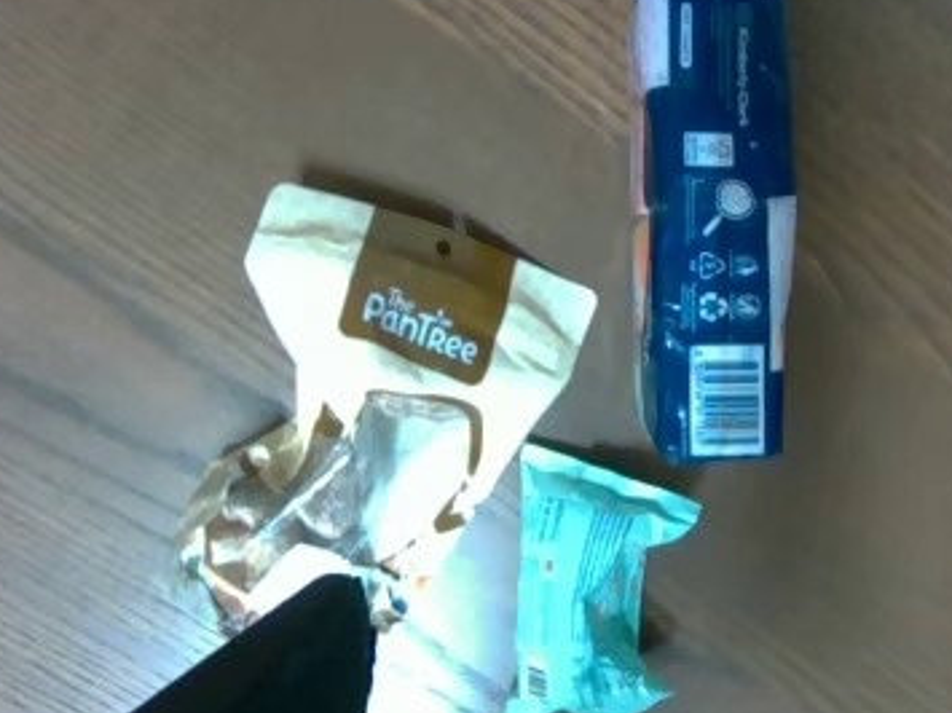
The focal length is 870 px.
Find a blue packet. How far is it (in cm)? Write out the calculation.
Position in the image: (714, 138)
Edges: (633, 148), (788, 143)
Apparent span = sqrt((788 - 633)^2 + (148 - 143)^2) = 155 px
True span ≈ 6.6 cm
Depth = focal length * true span / apparent span = 870 * 6.6 / 155 = 37.0 cm
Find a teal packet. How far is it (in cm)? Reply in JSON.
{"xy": [593, 515], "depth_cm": 39.2}
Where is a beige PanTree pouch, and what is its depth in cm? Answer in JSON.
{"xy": [427, 328], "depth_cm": 37.9}
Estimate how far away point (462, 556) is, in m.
0.422
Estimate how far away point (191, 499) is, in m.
0.383
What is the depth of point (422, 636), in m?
0.421
